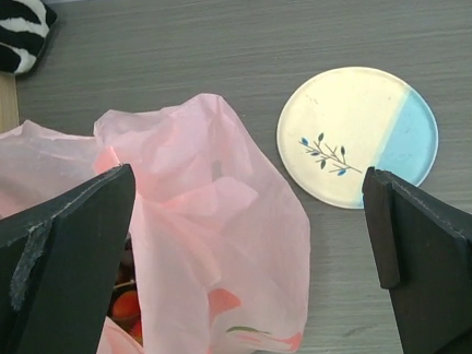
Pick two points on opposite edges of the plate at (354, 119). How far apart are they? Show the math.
Real size ≈ 20.7 cm
Opposite edges: (284, 162), (427, 106)
Apparent size = sqrt((427 - 284)^2 + (162 - 106)^2) = 154 px
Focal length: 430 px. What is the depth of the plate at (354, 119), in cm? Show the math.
Distance from the camera = focal length * real size / apparent size = 430 * 20.7 / 154 = 57.8 cm
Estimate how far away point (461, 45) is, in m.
0.619
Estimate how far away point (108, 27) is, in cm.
74.3
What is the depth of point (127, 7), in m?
0.758
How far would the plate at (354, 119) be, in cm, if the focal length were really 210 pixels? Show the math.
Distance from the camera = focal length * real size / apparent size = 210 * 20.7 / 154 = 28.2 cm
